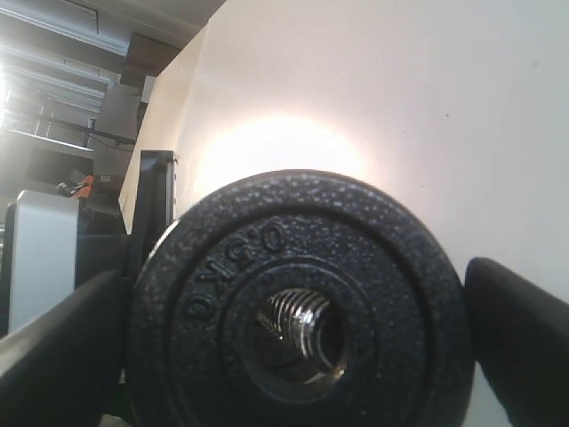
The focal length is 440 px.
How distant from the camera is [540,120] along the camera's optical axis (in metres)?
0.154

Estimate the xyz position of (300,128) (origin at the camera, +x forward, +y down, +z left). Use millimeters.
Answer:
(337, -49, -13)

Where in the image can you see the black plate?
(298, 303)

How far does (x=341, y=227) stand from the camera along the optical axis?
96 mm

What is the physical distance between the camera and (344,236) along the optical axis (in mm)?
96

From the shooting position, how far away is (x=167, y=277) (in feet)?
0.300

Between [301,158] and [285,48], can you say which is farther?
[285,48]

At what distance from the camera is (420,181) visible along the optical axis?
19.7cm

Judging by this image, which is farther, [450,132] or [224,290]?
[450,132]

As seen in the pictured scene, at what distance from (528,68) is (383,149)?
0.259 ft

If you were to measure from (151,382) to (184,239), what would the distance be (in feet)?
0.095

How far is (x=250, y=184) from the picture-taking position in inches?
3.72

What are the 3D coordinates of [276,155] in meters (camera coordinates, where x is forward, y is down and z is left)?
(0.366, -0.031, 0.006)

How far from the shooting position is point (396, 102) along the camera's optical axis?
0.232 m

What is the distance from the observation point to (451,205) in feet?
0.581

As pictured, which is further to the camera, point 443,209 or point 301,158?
point 301,158

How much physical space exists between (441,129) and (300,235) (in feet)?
0.413

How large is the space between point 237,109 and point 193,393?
0.452 metres
